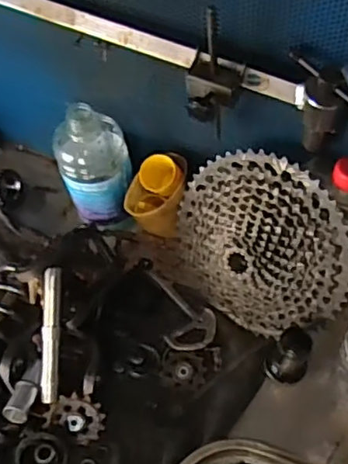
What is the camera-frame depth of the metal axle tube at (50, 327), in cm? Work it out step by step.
Opposite edges: (52, 267), (48, 404)
Real size parallel to the image plane ~ 13.2 cm
Apparent size = sqrt((52 - 48)**2 + (404 - 267)**2) = 137 px
Focal length ~ 590 px
Depth = focal length * real size / apparent size = 590 * 13.2 / 137 = 56.8 cm
